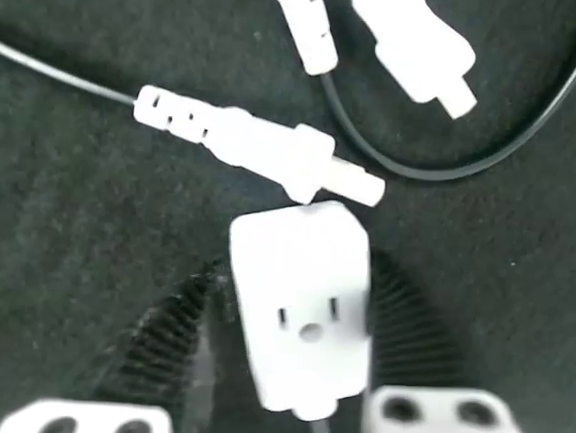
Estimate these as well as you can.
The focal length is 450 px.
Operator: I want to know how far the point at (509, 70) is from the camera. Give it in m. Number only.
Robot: 0.119
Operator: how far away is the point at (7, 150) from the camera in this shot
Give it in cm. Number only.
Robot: 9.5
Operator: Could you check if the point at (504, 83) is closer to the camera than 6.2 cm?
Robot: no
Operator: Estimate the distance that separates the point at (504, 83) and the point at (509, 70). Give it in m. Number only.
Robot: 0.004
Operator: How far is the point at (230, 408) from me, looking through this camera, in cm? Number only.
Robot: 14.0
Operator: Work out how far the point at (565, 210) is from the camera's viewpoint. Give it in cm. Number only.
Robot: 14.0
